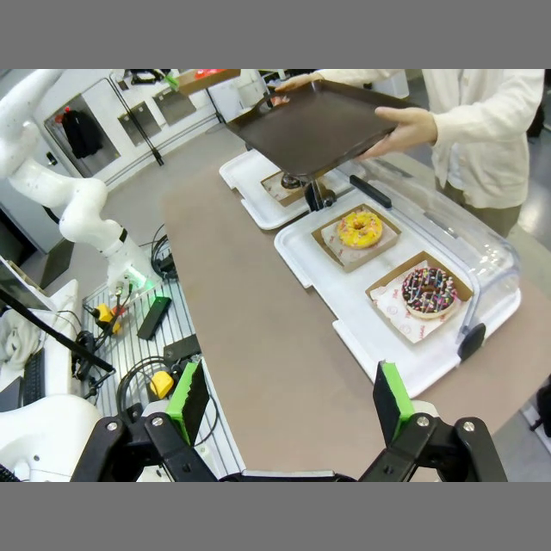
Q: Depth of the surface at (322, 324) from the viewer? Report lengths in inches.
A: 21.8 inches
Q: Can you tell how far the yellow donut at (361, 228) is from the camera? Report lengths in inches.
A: 24.5 inches
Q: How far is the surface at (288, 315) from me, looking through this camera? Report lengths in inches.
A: 23.2 inches
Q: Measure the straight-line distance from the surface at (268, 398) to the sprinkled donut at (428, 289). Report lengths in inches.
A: 12.7 inches
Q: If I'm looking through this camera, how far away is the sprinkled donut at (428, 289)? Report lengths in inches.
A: 18.6 inches
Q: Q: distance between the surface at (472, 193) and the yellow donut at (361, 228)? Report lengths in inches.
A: 11.8 inches
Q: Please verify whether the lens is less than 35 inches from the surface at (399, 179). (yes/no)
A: yes
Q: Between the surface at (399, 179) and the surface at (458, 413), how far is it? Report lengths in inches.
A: 14.4 inches
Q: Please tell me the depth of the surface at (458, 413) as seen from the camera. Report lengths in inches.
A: 14.8 inches
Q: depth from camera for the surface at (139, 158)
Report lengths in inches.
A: 150.2 inches
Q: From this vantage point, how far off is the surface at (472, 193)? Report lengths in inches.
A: 24.1 inches
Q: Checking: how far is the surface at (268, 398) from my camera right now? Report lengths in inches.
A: 19.7 inches
